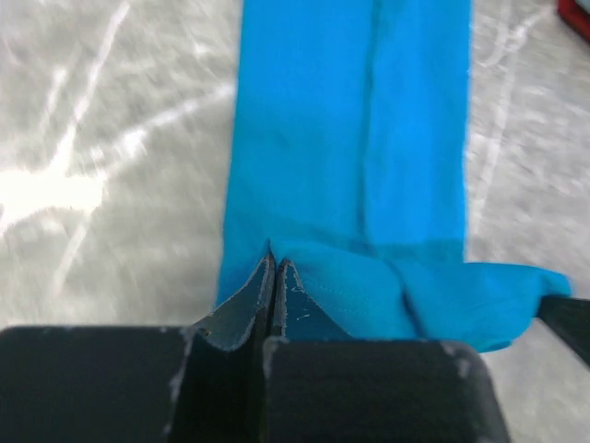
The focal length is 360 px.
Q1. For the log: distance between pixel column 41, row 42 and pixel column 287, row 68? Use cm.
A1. 13.0

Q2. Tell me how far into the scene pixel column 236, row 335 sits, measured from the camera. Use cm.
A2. 7.3

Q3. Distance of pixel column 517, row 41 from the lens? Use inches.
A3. 13.8

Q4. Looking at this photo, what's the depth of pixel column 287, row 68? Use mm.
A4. 226

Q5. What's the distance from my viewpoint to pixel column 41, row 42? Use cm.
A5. 17.0

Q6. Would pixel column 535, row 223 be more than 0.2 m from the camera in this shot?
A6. yes

